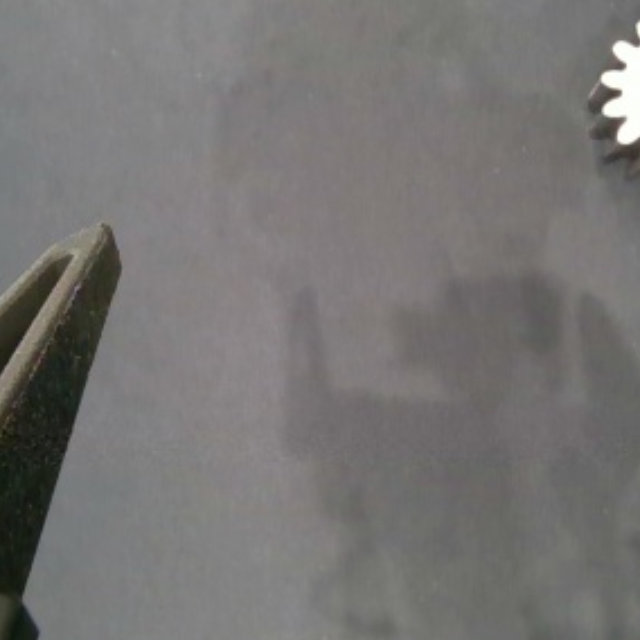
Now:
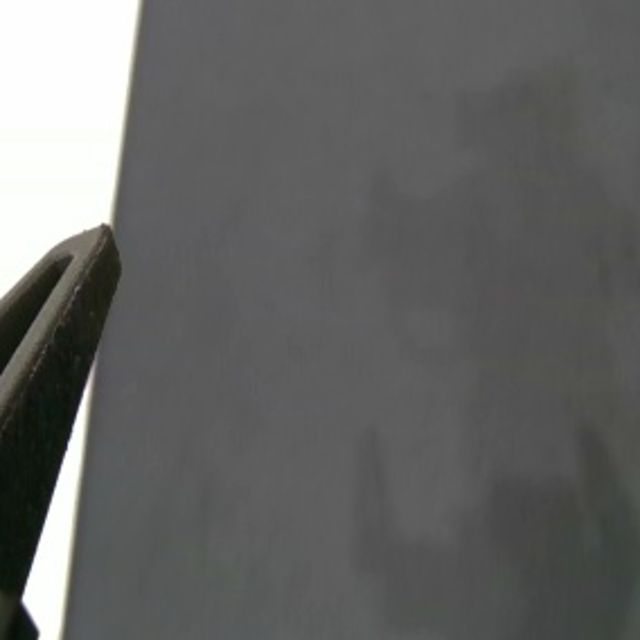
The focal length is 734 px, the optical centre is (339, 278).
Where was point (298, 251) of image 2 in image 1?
hidden
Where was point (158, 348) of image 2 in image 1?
out of view
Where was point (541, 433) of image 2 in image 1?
[428, 520]
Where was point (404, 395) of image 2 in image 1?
[250, 510]
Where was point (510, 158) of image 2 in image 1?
[304, 167]
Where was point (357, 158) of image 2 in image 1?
[106, 211]
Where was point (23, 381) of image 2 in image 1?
on the gripper
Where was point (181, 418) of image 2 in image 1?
out of view
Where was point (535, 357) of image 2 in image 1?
[397, 426]
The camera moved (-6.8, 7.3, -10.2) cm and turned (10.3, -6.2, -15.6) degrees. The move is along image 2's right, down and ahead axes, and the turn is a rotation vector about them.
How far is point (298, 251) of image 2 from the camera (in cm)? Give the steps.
Same point in image 1: hidden, so can't triangulate
Depth by eye ≈ 40.3 cm
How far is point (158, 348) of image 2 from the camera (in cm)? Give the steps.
Same point in image 1: out of view, so can't triangulate
Depth by eye ≈ 41.2 cm
